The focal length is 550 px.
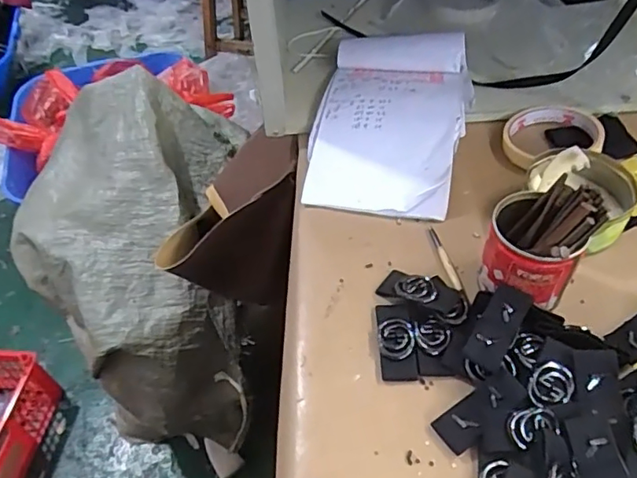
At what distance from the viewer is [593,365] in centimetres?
35.5

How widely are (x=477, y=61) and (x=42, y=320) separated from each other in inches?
46.22

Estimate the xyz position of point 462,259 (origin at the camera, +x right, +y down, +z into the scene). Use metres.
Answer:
(0.118, 0.017, 0.453)

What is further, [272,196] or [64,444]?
[64,444]

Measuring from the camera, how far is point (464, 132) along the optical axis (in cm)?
54.8

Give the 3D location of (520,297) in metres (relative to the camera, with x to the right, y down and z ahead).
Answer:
(0.142, 0.041, 0.390)

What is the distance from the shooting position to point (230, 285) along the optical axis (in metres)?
0.740

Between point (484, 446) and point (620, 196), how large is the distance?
0.846 feet

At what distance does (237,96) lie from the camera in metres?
1.816

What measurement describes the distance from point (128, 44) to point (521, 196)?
2.417m

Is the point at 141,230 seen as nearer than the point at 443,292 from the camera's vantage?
No

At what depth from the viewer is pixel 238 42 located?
6.466 ft

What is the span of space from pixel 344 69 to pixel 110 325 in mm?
510

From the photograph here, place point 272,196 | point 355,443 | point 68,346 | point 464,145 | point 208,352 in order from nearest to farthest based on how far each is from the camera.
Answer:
point 355,443, point 464,145, point 272,196, point 208,352, point 68,346

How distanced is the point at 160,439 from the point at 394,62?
2.916 ft

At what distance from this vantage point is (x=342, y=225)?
0.481 m

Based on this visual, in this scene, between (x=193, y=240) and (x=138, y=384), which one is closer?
(x=193, y=240)

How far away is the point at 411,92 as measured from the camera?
57.6 cm

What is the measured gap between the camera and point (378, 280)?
0.441 m

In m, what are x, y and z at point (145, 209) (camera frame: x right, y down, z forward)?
(-0.281, -0.048, 0.896)

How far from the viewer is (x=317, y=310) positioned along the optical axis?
16.68 inches

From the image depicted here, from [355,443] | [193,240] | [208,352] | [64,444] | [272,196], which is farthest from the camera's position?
[64,444]

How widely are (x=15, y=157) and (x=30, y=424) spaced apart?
0.744m
